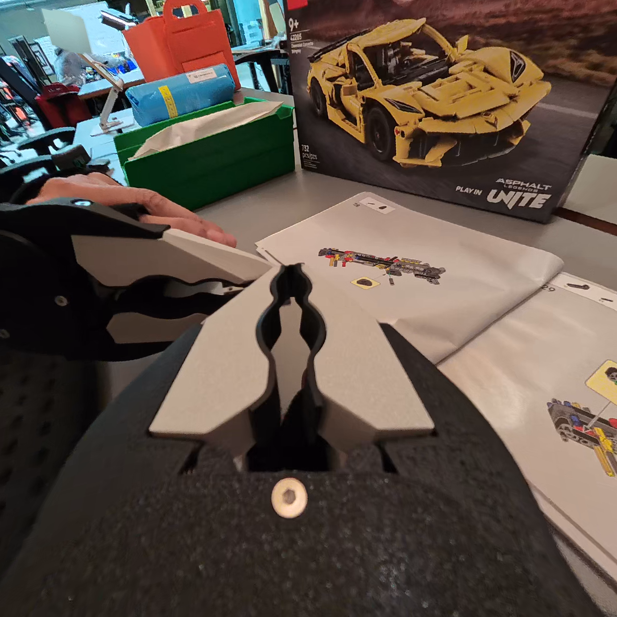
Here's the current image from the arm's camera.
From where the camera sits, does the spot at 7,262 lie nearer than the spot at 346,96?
Yes.
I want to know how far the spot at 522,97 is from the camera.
About 11.0 in.
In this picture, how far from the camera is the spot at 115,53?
About 129.7 in.
